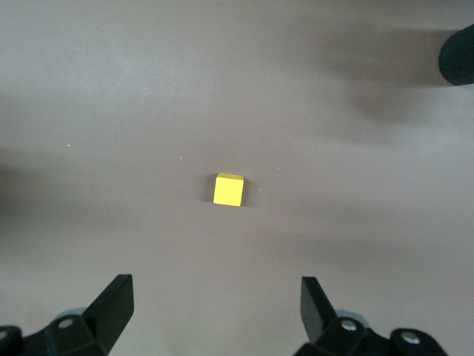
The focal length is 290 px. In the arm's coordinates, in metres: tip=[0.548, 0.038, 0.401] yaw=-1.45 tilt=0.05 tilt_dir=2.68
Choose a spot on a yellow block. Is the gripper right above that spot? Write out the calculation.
Yellow block: pixel (229, 185)
Spot straight below the gripper: (236, 182)
Gap right in the image ≈ -0.011 m
Gap up in the image ≈ -0.005 m
Image right, in the arm's axes = (cos(yaw), sin(yaw)) = (cos(-1.45), sin(-1.45)) = (0.121, -0.993)
Image up, in the arm's axes = (-sin(yaw), cos(yaw)) = (0.993, 0.121)
Move = gap right × image right + gap up × image up = -0.011 × (0.121, -0.993) + (-0.005) × (0.993, 0.121) = (-0.006, 0.010) m
Goal = tip + move = (0.548, 0.038) + (-0.006, 0.010) = (0.542, 0.048) m
Length of the move = √((-0.006)² + 0.010²) = 0.012 m
Lined up (within 0.02 m)? 0.012 < 0.02, so yes
